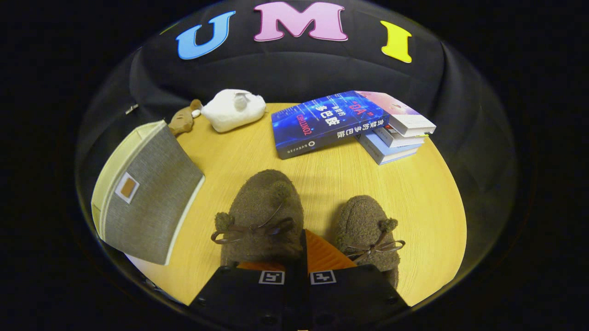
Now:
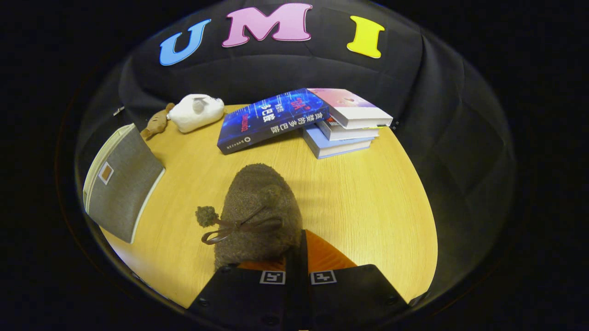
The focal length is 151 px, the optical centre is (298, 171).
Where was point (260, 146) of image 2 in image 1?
[320, 150]
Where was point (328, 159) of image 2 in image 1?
[387, 165]
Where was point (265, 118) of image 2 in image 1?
[328, 122]
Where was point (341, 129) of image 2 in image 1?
[400, 137]
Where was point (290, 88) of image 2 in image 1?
[333, 88]
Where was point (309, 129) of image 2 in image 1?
[368, 135]
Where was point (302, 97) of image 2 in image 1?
[357, 101]
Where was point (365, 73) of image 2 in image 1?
[399, 77]
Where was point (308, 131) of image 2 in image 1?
[368, 137]
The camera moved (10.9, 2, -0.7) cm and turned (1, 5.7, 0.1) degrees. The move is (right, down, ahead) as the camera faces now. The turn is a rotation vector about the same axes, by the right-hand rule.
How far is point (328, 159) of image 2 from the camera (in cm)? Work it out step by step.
Match in image 1: (387, 165)
Lens distortion: too large to triangulate
Depth ≈ 33.3 cm
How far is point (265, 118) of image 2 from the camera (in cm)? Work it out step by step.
Match in image 1: (328, 122)
Lens distortion: too large to triangulate
Depth ≈ 32.1 cm
